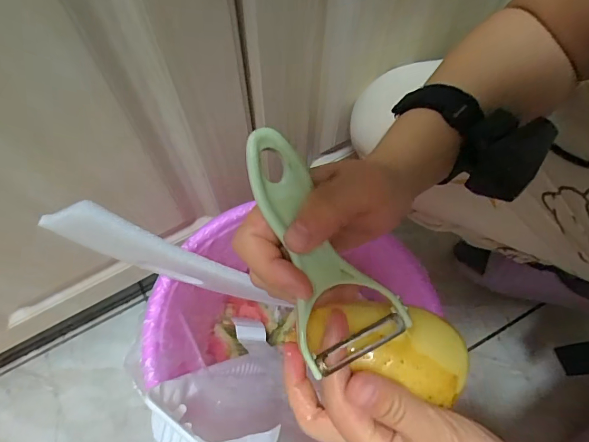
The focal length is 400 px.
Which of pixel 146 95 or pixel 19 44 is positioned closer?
pixel 19 44

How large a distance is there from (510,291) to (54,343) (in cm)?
70.0

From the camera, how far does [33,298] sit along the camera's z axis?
0.428 metres

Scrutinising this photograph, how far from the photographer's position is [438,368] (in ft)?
0.700

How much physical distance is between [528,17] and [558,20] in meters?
0.019

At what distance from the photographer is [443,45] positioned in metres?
0.454

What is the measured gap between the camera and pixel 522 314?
0.612 meters

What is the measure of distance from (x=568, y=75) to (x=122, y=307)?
62.2cm

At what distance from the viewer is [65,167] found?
0.289 m

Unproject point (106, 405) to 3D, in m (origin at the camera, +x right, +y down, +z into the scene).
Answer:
(-0.273, 0.267, 0.551)

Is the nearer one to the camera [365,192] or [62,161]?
[365,192]

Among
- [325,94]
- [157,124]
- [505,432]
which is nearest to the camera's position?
[157,124]

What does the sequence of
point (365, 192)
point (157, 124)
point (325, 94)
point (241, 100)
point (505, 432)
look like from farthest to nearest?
point (505, 432)
point (325, 94)
point (241, 100)
point (157, 124)
point (365, 192)

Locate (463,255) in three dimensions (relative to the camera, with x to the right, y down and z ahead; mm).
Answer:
(257, 53, 636)

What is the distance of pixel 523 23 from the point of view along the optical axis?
0.986ft

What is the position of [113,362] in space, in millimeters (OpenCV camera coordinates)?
(-274, 213, 574)

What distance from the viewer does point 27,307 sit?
0.438m

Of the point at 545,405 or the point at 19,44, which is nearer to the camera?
the point at 19,44

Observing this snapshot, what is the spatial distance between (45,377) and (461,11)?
0.722 meters

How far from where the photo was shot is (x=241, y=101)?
36.7cm

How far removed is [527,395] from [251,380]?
41.8cm

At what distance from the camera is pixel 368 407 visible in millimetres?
192

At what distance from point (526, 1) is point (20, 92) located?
360 mm
